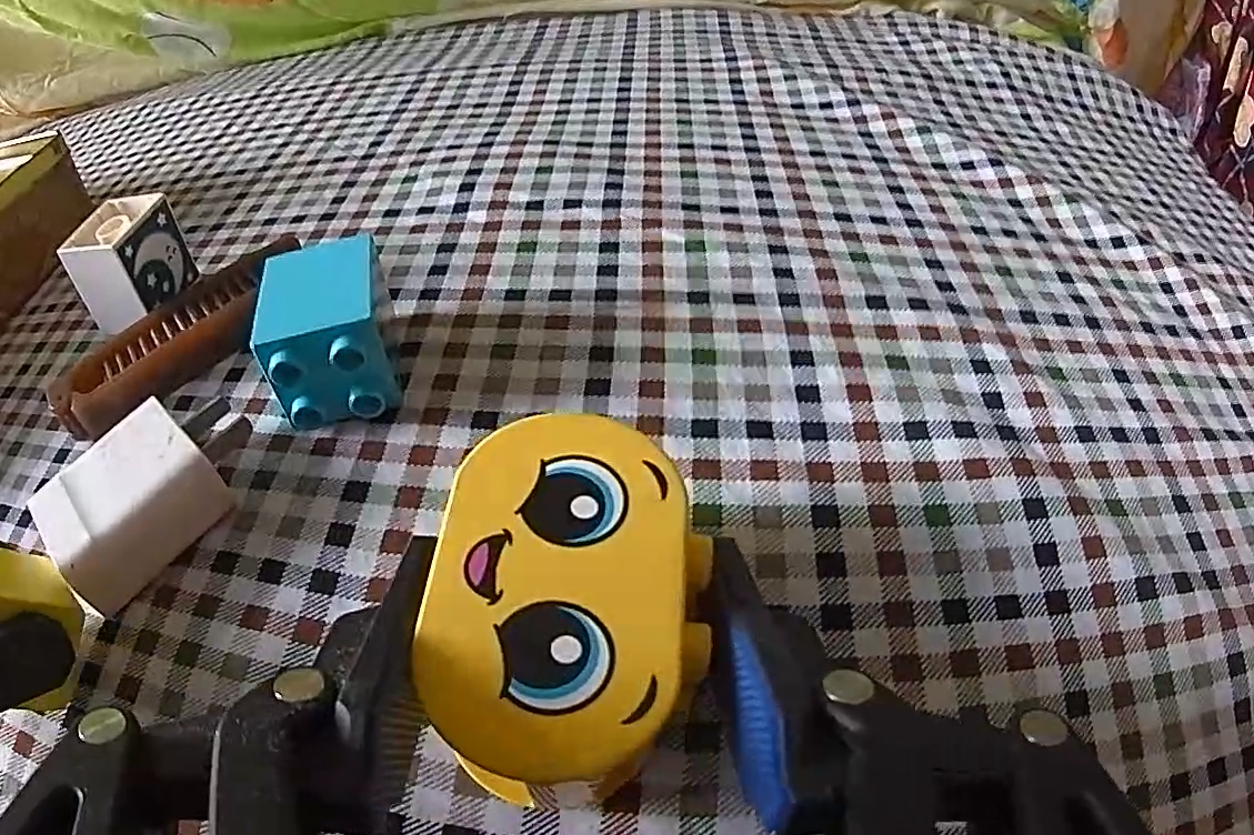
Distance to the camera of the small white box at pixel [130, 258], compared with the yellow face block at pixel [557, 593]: farther.
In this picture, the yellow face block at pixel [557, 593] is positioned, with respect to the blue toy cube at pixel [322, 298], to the right.
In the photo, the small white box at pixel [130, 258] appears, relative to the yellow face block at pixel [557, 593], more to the left.
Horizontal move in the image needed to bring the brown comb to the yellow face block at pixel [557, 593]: right.
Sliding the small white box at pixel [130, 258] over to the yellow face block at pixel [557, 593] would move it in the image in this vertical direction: down.
